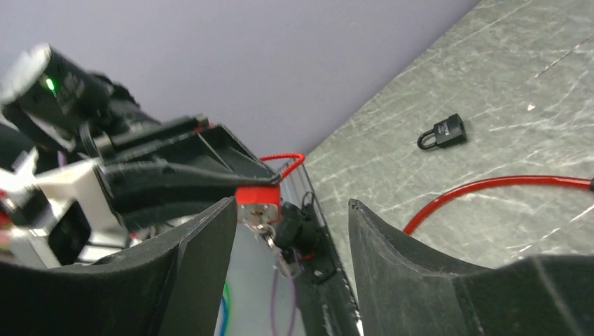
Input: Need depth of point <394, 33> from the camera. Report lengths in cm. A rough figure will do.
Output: 75cm
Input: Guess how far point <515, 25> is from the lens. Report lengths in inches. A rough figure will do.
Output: 24in
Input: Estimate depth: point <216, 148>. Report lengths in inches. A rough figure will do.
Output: 10in
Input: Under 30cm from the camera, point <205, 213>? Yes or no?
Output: yes
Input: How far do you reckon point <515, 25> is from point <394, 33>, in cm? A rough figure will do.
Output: 25cm
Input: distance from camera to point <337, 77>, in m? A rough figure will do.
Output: 0.78m
